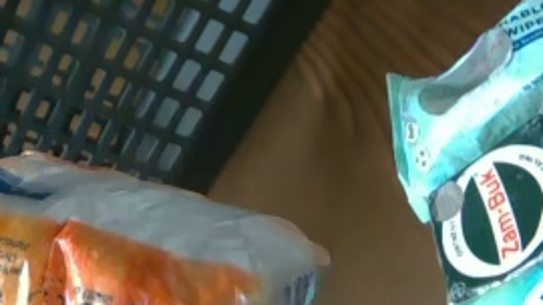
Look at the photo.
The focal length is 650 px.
Which one is less deep in the scene, the spot at pixel (9, 71) or the spot at pixel (475, 281)?
The spot at pixel (475, 281).
Report the depth value at the spot at pixel (196, 231).
6.7 cm.
how far apart the spot at pixel (196, 231) and the spot at pixel (157, 217)
0.5 cm.
Between the spot at pixel (157, 217) and the spot at pixel (495, 259), which is at greater depth?
The spot at pixel (495, 259).
How far is the spot at pixel (523, 9) from where the picture was taken?
29.3 cm.
Tell me how far into the scene the spot at pixel (232, 71) sits, measured from the camera.
54.7 cm.
